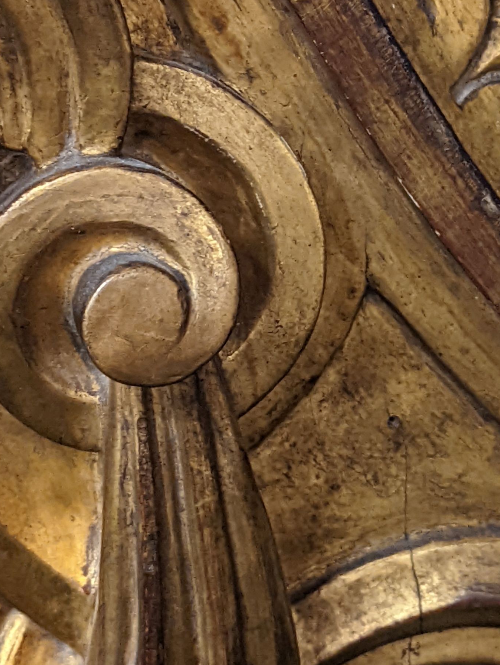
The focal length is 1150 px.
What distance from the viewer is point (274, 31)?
1.22ft

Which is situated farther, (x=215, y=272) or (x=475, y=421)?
(x=475, y=421)

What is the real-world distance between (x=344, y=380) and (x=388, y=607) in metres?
0.08

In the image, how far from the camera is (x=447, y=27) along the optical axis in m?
0.38

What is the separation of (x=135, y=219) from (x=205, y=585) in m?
0.12

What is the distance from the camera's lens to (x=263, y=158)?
0.37 metres

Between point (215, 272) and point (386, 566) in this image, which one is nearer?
point (215, 272)

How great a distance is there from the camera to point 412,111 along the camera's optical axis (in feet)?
1.26

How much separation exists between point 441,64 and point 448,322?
0.09 m

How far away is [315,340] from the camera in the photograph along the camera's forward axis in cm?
39

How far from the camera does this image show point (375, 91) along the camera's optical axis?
1.25 feet

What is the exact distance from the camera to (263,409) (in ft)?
1.30

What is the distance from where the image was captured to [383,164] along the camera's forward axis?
1.28ft

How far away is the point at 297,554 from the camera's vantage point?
409 mm

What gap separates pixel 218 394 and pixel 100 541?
0.21 ft

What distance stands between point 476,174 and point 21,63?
0.16 m

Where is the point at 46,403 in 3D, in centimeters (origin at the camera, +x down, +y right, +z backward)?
(2, -7, -38)

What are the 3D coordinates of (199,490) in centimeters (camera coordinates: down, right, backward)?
(5, -2, -37)

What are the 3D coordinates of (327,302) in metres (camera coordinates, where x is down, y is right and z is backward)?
(-0.01, 0.03, -0.39)

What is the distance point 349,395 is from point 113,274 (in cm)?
11
